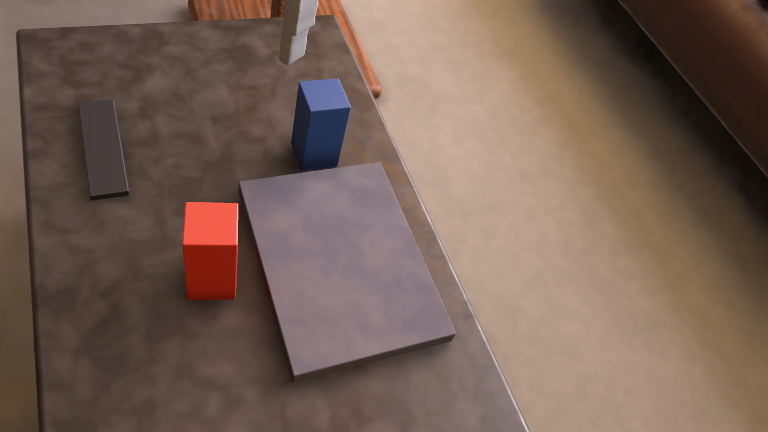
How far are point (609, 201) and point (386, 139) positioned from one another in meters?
0.869

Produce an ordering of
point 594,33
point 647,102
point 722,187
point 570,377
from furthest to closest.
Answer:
point 594,33 → point 647,102 → point 722,187 → point 570,377

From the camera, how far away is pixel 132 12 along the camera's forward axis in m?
1.701

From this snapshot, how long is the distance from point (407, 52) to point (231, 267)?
1.263 meters

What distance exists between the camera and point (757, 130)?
1430 millimetres

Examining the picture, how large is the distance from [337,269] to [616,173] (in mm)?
1155

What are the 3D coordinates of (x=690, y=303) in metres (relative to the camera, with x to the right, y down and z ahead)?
(0.743, 0.212, 1.506)

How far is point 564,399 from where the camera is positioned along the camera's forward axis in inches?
50.59

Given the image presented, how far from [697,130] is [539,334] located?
98.6 cm

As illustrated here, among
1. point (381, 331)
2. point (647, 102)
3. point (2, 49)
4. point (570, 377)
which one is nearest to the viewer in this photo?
point (381, 331)

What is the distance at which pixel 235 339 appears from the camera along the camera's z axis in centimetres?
77.2

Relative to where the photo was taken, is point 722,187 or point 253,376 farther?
point 722,187

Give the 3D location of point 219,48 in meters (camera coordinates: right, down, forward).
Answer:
(-0.284, -0.290, 1.074)

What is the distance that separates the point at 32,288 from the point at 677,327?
1327 millimetres

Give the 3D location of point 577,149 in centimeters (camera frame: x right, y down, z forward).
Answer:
(54.5, -18.7, 175.0)

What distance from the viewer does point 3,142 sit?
4.491 ft

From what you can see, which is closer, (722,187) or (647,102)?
(722,187)

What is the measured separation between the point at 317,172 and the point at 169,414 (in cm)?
39.1

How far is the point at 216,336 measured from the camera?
76.9 cm

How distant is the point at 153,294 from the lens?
30.88 inches

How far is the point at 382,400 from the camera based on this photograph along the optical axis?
0.765m

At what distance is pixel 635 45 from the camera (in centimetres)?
212.8

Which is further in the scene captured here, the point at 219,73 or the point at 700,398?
the point at 700,398
